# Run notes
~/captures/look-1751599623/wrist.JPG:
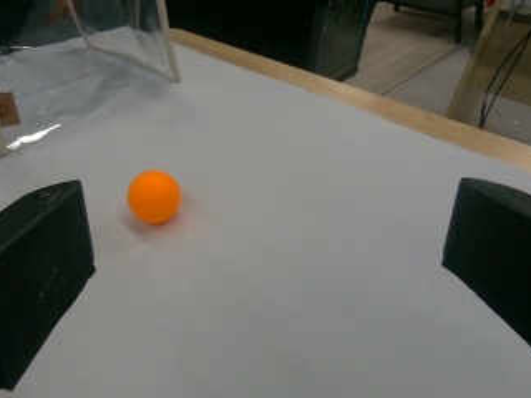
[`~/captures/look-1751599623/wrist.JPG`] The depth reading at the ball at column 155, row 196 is 26.1 centimetres.
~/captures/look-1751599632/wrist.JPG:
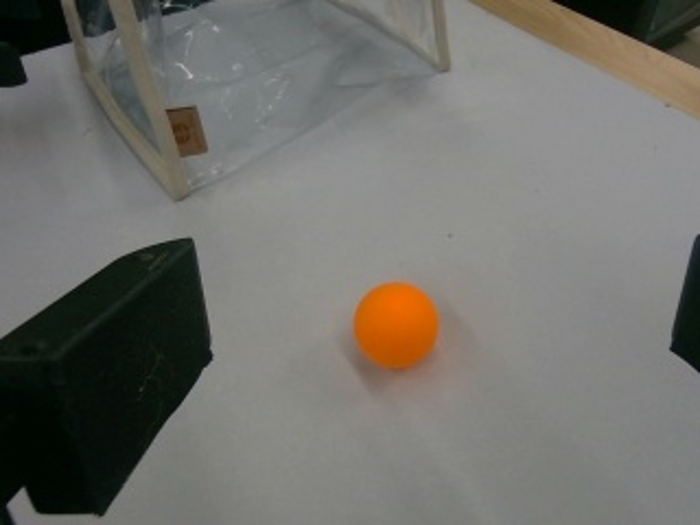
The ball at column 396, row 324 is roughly 3.9 centimetres across.
